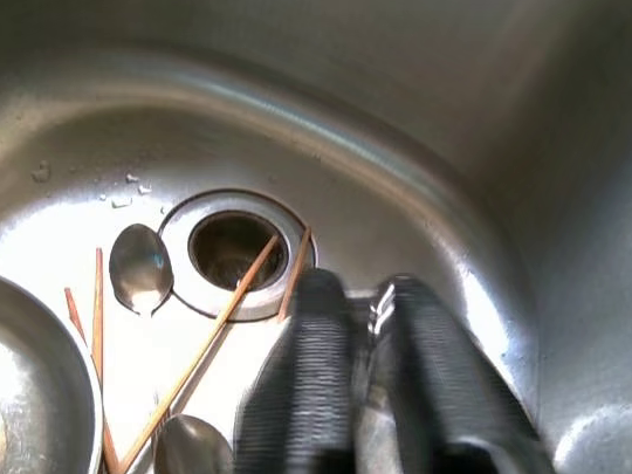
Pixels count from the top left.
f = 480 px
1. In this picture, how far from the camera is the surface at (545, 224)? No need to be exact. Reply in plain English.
About 29 centimeters from the camera.
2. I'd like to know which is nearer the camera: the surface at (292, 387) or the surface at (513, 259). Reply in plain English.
The surface at (292, 387), by the look of it.
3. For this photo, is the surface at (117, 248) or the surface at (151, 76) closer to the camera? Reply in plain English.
It looks like the surface at (117, 248) is nearer.
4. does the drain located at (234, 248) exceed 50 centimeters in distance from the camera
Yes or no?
No
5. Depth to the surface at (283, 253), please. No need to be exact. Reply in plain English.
It's 33 centimeters away.
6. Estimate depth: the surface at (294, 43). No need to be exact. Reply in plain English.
I'd say 34 centimeters.
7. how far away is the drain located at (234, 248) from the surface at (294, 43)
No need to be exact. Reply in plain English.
It's about 15 centimeters.
